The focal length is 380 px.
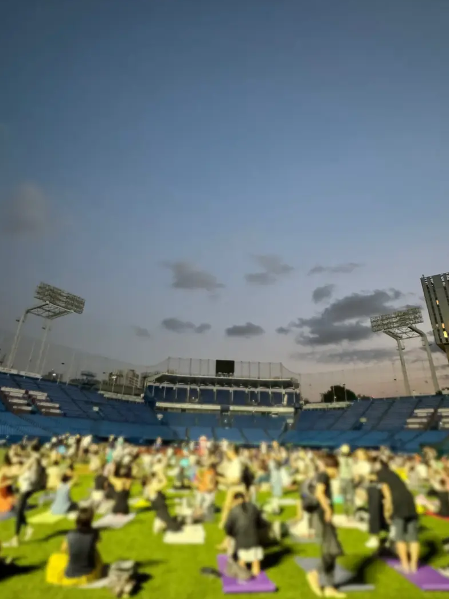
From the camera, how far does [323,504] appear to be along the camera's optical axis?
7.86 metres

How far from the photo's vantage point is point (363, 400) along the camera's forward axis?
70.8 metres

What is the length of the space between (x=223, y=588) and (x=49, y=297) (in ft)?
226

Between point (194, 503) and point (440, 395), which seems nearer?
point (194, 503)

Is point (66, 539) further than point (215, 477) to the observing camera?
No

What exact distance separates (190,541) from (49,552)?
11.0ft

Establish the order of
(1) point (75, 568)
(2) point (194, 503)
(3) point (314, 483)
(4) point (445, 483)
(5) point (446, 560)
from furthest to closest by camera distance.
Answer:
(4) point (445, 483)
(2) point (194, 503)
(3) point (314, 483)
(5) point (446, 560)
(1) point (75, 568)

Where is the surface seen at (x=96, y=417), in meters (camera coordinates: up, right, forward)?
(-16.14, -17.76, 55.36)

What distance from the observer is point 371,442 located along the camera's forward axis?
51.7 meters

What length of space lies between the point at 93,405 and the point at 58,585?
5541 cm

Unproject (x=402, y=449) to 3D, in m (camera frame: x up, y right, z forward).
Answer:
(-17.40, 20.92, 47.34)

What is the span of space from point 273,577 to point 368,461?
9.70 metres

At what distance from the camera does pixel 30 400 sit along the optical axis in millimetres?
50846

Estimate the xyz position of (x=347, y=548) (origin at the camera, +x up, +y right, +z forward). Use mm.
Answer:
(-6004, 3008, 10130)

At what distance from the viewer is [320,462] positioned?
13397mm

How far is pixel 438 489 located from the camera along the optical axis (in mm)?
14650

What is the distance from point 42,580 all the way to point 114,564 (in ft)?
4.44

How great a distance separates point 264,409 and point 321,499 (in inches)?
2942

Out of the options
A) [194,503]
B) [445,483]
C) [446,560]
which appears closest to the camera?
[446,560]

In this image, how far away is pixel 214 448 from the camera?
97.9 feet

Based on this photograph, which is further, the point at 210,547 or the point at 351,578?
the point at 210,547

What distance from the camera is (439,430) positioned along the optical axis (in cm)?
5152

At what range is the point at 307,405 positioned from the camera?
259ft
